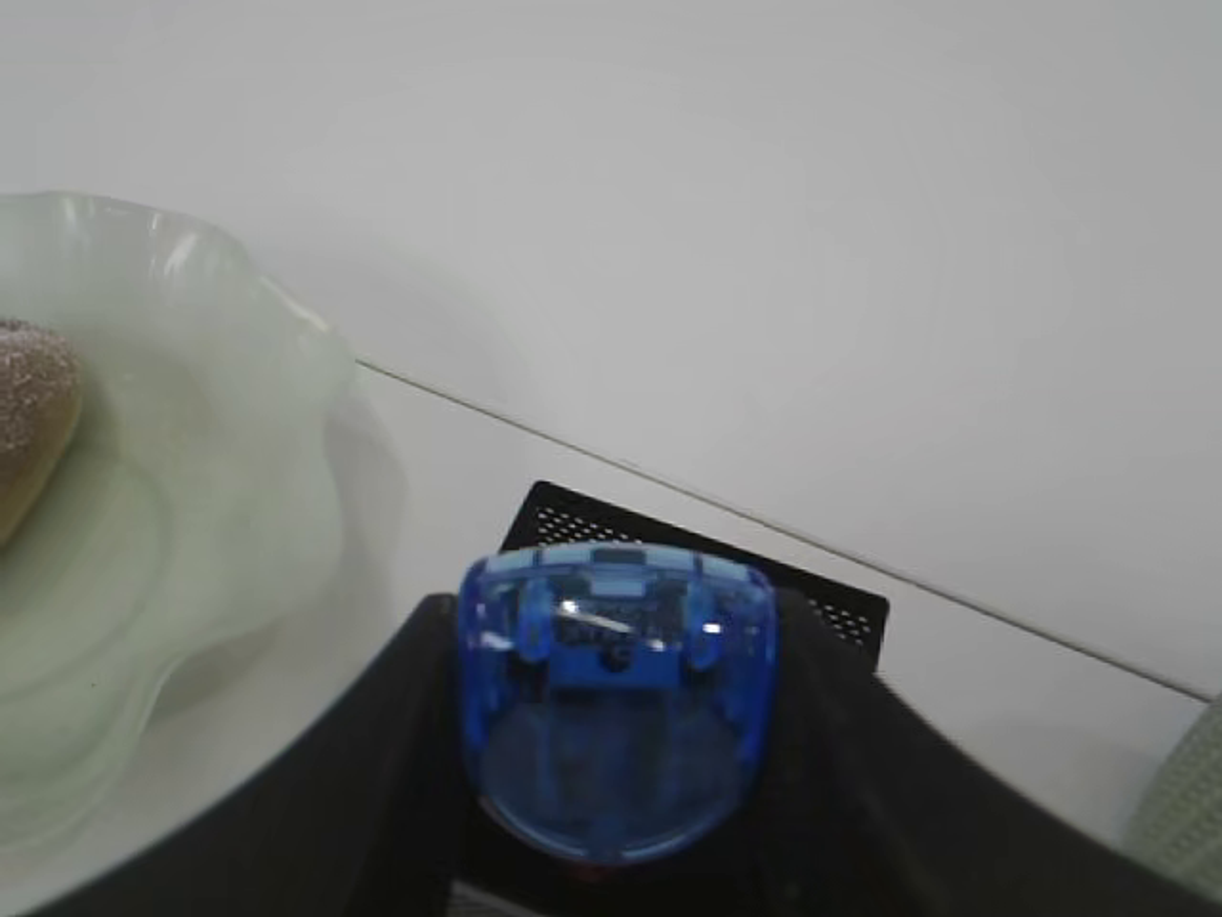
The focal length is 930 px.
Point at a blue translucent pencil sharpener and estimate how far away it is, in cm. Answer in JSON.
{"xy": [617, 663], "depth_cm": 10.6}
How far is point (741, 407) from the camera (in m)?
0.345
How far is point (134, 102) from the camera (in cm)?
44.1
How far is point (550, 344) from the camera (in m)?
0.360
